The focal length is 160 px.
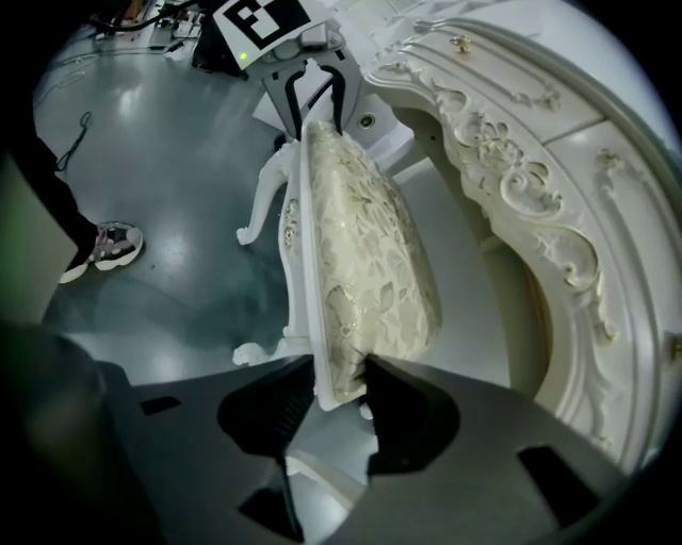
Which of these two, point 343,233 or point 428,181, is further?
point 428,181

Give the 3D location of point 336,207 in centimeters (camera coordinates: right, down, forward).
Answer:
(-0.5, -5.1, 11.5)

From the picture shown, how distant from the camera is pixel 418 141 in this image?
0.444 metres

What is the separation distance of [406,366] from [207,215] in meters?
0.613

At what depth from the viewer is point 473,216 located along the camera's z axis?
1.111 feet

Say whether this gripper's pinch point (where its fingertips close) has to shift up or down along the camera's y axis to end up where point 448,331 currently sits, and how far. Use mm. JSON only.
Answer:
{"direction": "down", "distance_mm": 137}

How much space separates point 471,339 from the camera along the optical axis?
397mm

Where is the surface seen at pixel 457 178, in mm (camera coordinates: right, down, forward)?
(329, -278, 364)

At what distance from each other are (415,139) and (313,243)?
0.643 meters

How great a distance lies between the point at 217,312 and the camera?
0.362m

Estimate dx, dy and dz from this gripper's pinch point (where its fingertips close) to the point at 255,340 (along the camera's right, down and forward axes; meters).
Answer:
(-0.245, 0.135, 0.304)

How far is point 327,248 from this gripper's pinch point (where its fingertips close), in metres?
0.071

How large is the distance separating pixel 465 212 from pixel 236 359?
717 millimetres

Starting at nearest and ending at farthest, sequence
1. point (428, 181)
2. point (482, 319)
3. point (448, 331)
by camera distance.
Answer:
point (482, 319) < point (448, 331) < point (428, 181)

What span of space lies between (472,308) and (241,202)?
2.796 ft

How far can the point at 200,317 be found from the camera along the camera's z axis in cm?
32.5

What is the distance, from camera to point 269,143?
66.9 centimetres

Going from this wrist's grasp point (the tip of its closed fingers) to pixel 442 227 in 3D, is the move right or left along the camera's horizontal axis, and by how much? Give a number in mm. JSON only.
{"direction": "right", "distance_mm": 358}

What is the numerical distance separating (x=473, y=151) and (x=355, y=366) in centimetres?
20.5

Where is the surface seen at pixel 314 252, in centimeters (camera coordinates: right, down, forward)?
(-2.0, -1.6, 11.2)

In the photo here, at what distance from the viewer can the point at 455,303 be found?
0.458 meters

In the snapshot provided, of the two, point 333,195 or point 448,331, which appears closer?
point 333,195

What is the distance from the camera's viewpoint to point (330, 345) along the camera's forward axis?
3.85 inches

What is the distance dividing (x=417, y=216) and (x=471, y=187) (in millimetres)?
521

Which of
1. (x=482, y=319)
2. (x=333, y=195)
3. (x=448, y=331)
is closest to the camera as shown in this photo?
(x=333, y=195)

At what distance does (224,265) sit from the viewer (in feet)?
1.349
